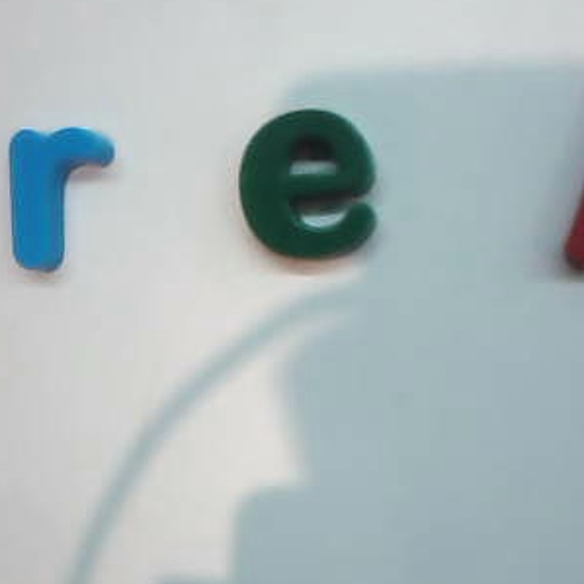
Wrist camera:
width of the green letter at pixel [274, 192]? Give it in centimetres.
The green letter at pixel [274, 192]: about 2.1 centimetres.
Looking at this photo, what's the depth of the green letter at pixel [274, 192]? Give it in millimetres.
That's 144 millimetres.
